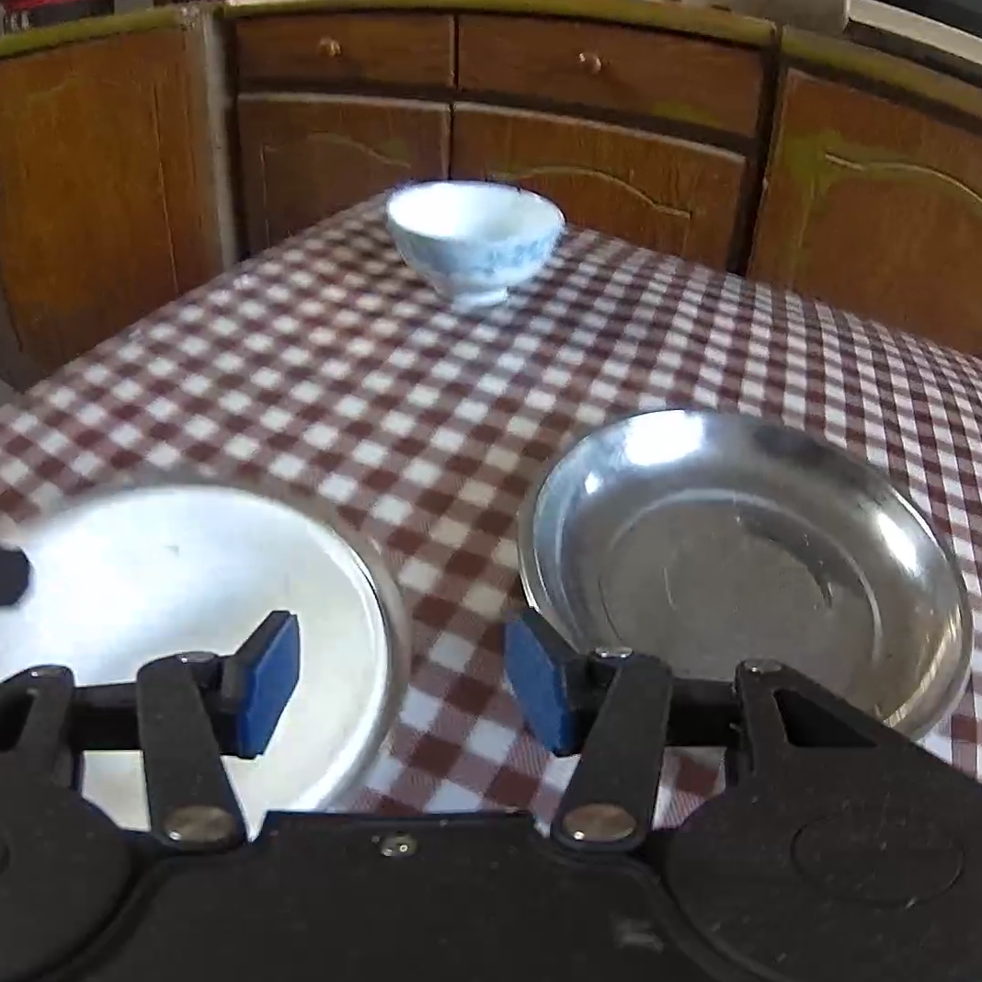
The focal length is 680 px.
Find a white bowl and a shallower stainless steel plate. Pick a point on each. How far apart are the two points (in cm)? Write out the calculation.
White bowl: at (489, 245), depth ≈ 42.5 cm
Shallower stainless steel plate: at (704, 543), depth ≈ 29.7 cm
Gap across the image ≈ 19.7 cm
Depth gap = 42.5 − 29.7 = 12.8 cm
Total distance = √(gap across the image² + depth gap²) = √(19.7² + 12.8²) = 23.5 cm
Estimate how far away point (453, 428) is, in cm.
37.3
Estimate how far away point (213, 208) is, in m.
1.042
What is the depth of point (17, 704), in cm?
7.8
